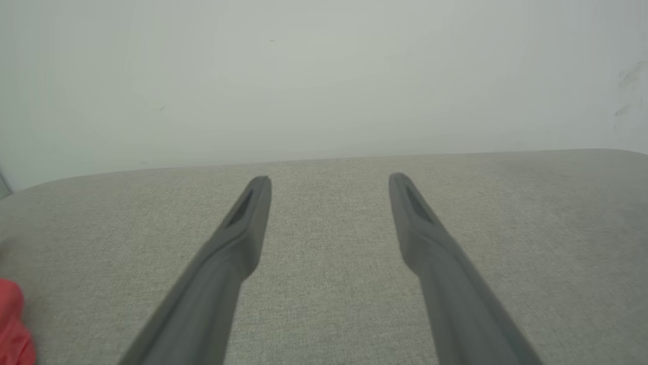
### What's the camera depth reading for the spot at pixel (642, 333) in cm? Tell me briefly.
Around 20.5 centimeters.

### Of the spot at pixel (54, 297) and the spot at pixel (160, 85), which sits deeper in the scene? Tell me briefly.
The spot at pixel (160, 85) is deeper.

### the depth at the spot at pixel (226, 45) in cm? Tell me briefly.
50.5 centimeters, roughly.

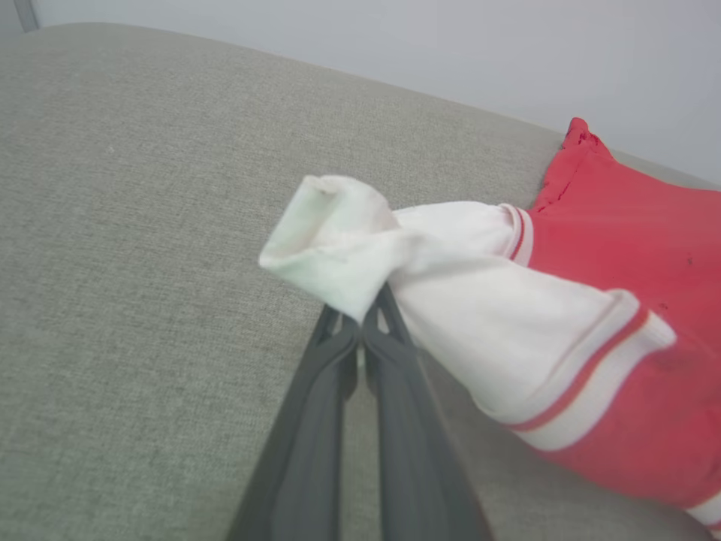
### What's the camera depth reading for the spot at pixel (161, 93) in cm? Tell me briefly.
Around 27.3 centimeters.

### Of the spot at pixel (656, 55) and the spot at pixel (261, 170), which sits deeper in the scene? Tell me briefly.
The spot at pixel (656, 55) is deeper.

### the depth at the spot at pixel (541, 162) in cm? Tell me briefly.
32.5 centimeters, roughly.

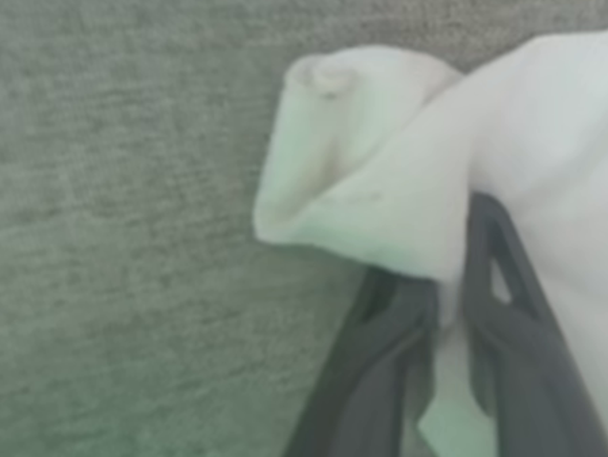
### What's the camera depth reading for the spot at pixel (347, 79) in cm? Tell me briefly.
Around 8.6 centimeters.

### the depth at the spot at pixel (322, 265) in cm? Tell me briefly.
9.4 centimeters, roughly.

